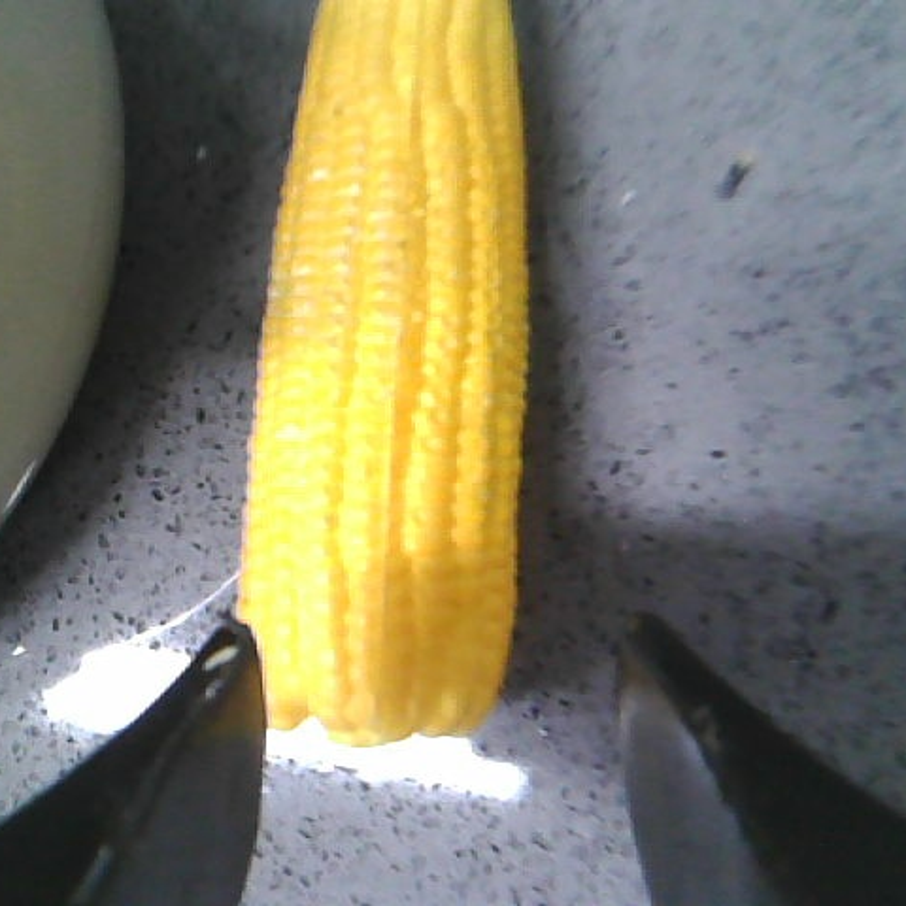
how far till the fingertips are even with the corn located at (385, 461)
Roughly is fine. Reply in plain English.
Moving straight along its axis, the tool tip reaches the level of the corn after 0.03 meters.

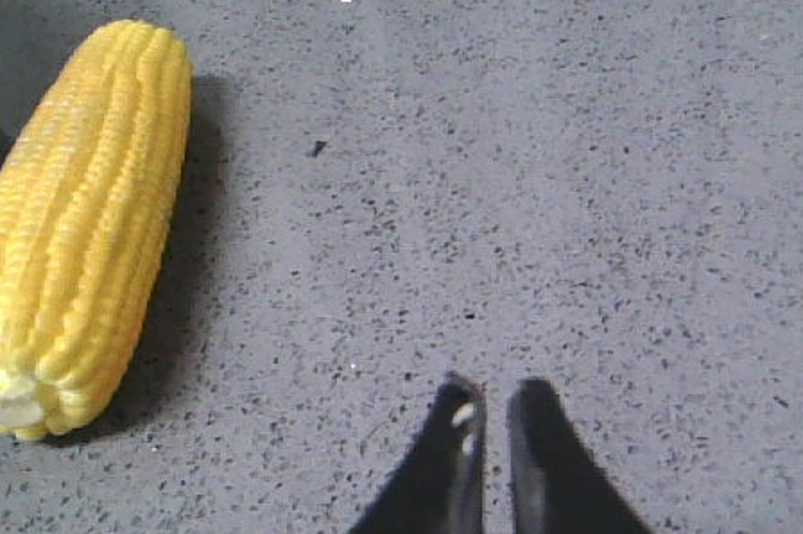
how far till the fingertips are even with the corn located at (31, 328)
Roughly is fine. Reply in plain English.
Moving straight along its axis, the tool tip reaches the level of the corn located at (31, 328) after 0.09 meters.

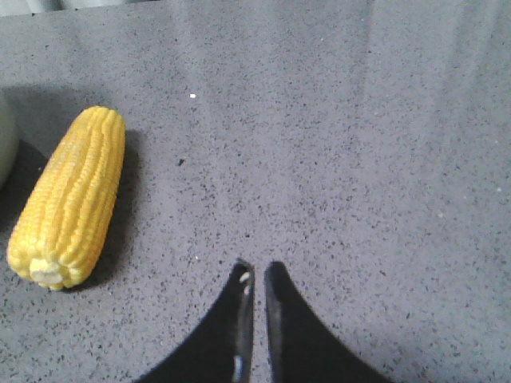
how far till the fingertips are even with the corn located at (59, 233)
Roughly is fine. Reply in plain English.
Moving straight along its axis, the tool tip reaches the level of the corn after 0.10 meters.

